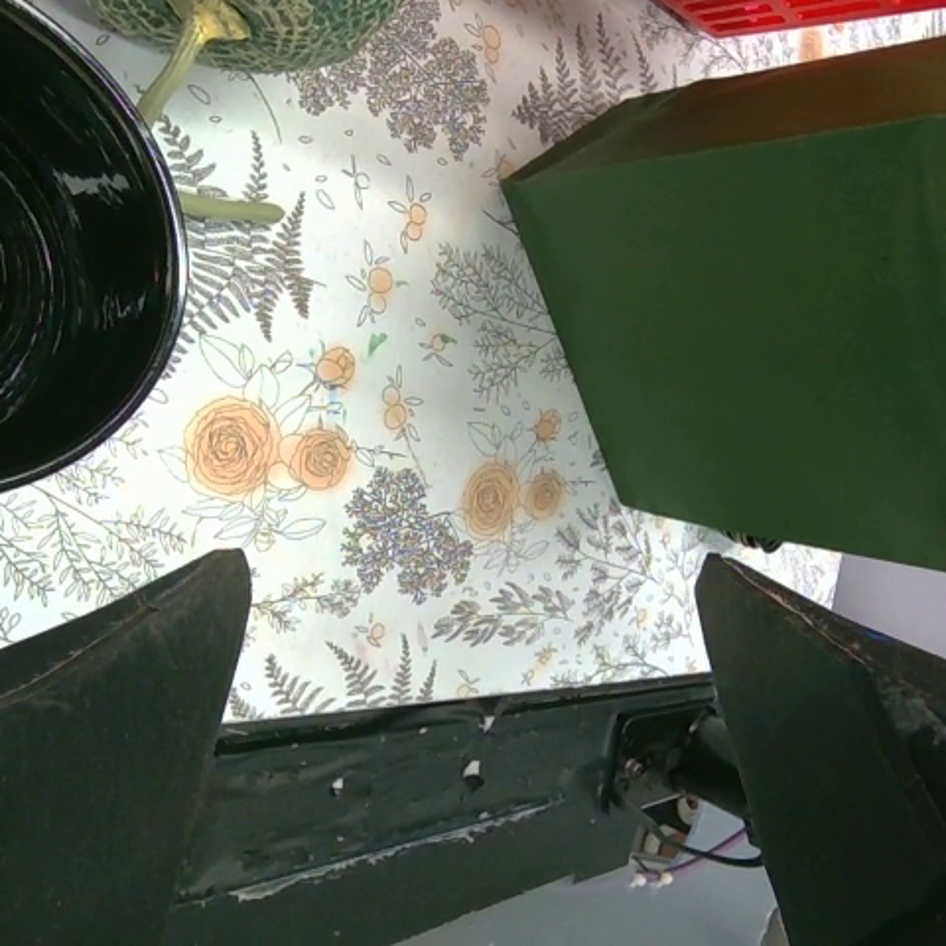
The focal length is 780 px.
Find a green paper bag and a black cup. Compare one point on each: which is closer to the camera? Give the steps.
Green paper bag: pixel (836, 276), depth: about 27.8 cm
Black cup: pixel (26, 245), depth: about 19.4 cm
Compare the depths: 19.4 < 27.8
Closer to the camera: black cup
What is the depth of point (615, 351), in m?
0.39
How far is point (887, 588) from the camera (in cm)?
76.0
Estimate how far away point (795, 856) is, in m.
0.10
